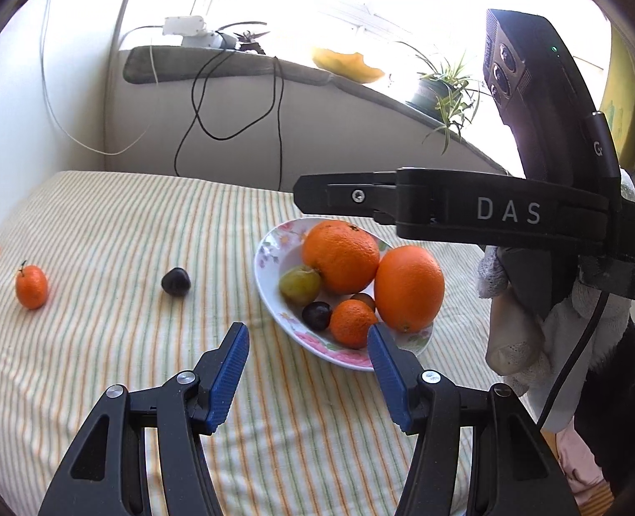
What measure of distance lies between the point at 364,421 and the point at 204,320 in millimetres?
146

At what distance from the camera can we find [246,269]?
23.8cm

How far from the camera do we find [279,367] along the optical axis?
0.17 metres

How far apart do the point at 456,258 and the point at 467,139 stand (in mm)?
409

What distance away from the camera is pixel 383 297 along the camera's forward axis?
0.669 ft

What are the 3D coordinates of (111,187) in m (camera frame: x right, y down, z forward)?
(-0.273, -0.096, 0.251)

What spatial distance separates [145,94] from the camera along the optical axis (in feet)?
1.12

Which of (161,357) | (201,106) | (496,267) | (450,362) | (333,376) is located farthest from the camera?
(201,106)

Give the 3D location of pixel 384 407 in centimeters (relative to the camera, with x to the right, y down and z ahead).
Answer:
(5.4, 11.7, 17.3)

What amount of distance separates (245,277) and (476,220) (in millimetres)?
205

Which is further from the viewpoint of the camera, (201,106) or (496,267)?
(201,106)

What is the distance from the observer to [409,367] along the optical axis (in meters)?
0.08

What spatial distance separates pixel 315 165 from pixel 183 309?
0.46 meters

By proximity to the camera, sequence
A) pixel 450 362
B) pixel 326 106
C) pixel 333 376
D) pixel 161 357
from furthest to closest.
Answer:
pixel 326 106, pixel 450 362, pixel 333 376, pixel 161 357

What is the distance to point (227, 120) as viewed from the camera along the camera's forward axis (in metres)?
0.43

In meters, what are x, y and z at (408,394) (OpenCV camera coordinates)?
(0.029, 0.043, 0.069)

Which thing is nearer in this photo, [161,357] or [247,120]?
[161,357]

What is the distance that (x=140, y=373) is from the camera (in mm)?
130

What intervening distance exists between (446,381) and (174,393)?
0.09 m

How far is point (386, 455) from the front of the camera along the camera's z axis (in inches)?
5.58

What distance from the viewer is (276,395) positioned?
0.16m

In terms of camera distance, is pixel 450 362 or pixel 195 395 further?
pixel 450 362

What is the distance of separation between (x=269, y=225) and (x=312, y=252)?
0.329ft
